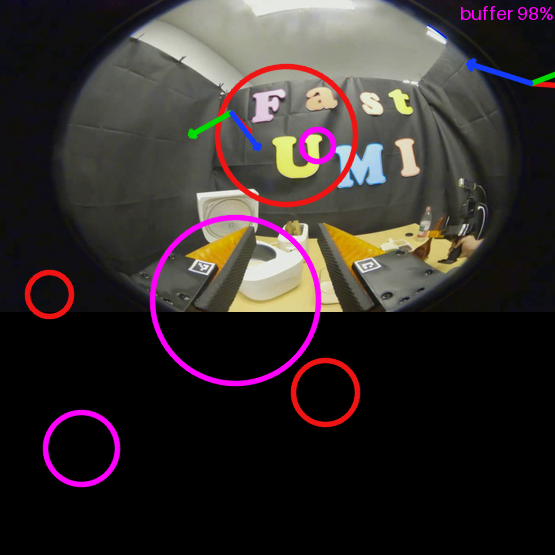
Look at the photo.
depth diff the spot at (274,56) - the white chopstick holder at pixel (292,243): 1.7 meters
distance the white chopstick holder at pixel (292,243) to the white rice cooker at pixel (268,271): 0.3 meters
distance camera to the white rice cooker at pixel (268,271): 0.3 meters
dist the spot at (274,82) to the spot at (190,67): 0.9 meters
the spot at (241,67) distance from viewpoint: 2.6 meters
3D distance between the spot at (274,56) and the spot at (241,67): 0.8 meters
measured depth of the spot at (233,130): 1.3 meters
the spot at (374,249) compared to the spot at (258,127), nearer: the spot at (374,249)
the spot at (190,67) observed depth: 1.0 meters
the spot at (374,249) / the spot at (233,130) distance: 1.4 meters
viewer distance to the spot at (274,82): 1.3 meters
